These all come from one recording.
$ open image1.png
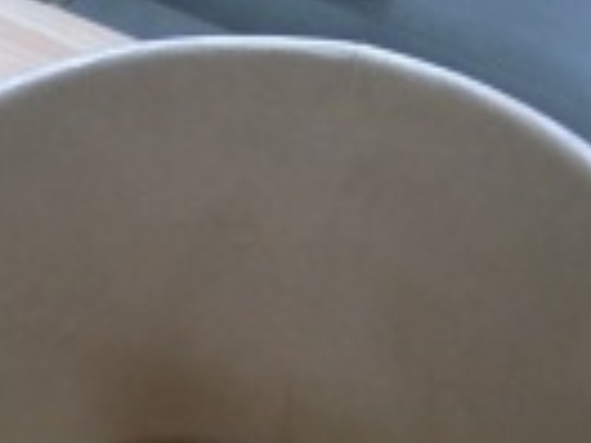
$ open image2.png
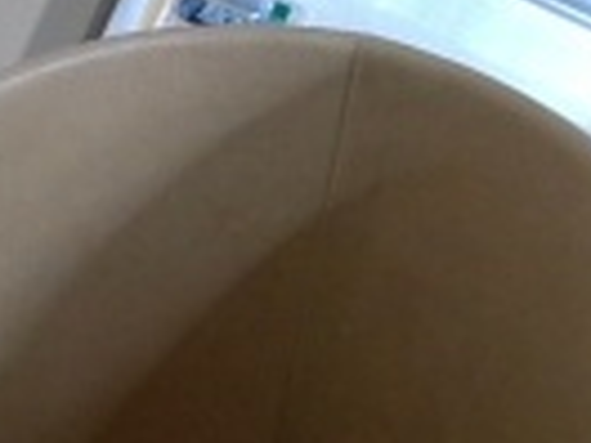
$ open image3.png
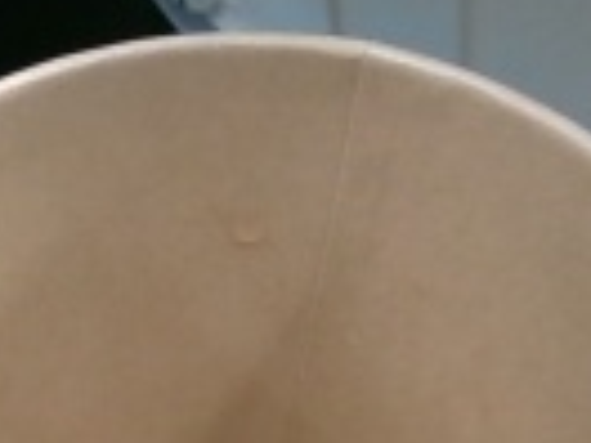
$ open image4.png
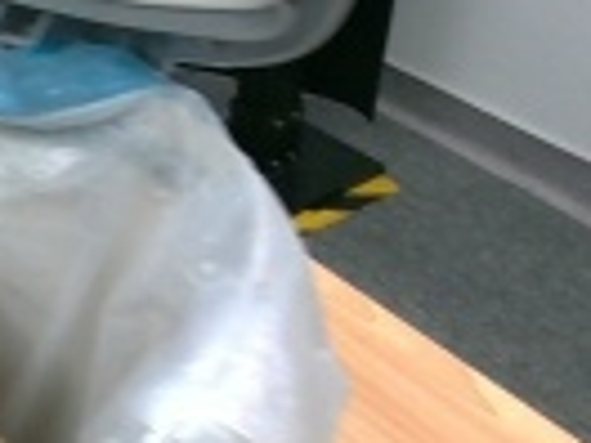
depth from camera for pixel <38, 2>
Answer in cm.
23.4 cm
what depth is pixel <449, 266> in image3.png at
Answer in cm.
10.7 cm
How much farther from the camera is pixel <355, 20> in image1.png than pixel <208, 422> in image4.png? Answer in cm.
172.6 cm
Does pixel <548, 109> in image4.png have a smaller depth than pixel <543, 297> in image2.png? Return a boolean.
False
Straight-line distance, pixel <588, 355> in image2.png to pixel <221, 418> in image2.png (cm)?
6.3 cm
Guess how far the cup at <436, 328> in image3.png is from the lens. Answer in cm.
11.4 cm
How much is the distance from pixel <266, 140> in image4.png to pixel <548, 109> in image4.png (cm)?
45.9 cm
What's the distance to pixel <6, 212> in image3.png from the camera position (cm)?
9.4 cm
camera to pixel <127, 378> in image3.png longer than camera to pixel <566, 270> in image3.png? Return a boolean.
True
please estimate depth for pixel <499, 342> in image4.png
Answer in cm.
142.5 cm
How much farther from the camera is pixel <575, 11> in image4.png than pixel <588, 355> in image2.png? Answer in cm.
150.4 cm
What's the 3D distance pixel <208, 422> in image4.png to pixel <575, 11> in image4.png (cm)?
154.4 cm
